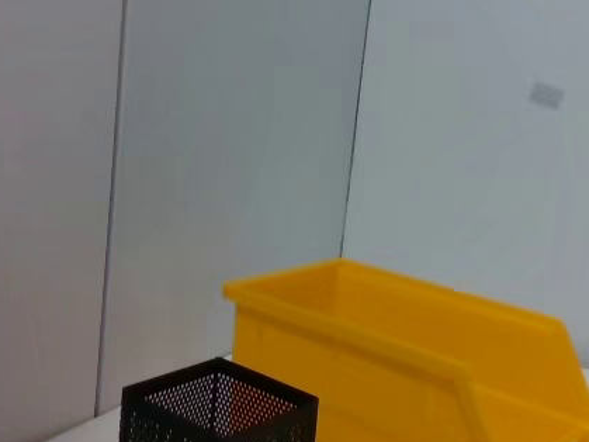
Input: 26 centimetres: is point <508, 358> farther than that from the camera?
Output: yes
Input: How big is the depth gap between point <450, 123> and point <40, 285>? Give it in centimeters. Roughly is fine. Number only.
Output: 36
Input: What depth would a depth sensor at the camera report for point <234, 204>? Give it in centimeters. Roughly is fine. Number only.
Output: 77
Input: Estimate the distance from the camera to point <489, 287>. Give it in centimeters. Roughly is fine. Number only.
Output: 94
Input: How far is point <52, 162> from where the picture was taken? Give it in centimeters. Roughly is fine. Number only.
Output: 57
Input: Please report the distance between the lens and point <505, 64>. Give it in centimeters. Roughly is fine. Number only.
Output: 90
